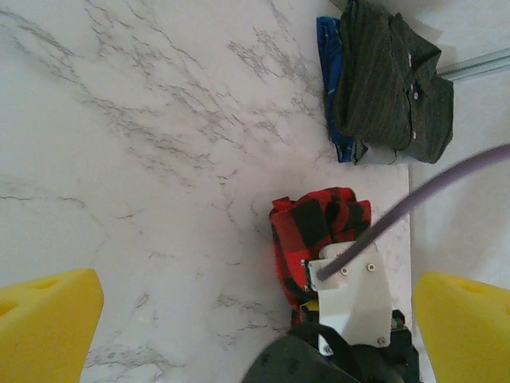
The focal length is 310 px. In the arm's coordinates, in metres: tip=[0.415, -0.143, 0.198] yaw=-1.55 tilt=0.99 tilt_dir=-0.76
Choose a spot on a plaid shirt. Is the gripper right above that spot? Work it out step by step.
Plaid shirt: pixel (319, 227)
Where the gripper would land: (71, 250)
Offset right in the picture ~ 0.173 m
Offset up in the picture ~ 0.018 m
Picture right, in the arm's axes = (cos(yaw), sin(yaw)) = (cos(-1.55), sin(-1.55)) = (0.021, -1.000)
Picture up, in the arm's axes = (-sin(yaw), cos(yaw)) = (1.000, 0.021)
Move = offset right * picture right + offset up * picture up = 0.173 * (0.021, -1.000) + 0.018 * (1.000, 0.021) = (0.022, -0.173) m
Goal = tip + move = (0.415, -0.143) + (0.022, -0.173) = (0.437, -0.316) m
Length of the move = sqrt(0.022**2 + (-0.173)**2) = 0.174 m
Lined up (within 0.02 m)? 0.174 >= 0.02, so no
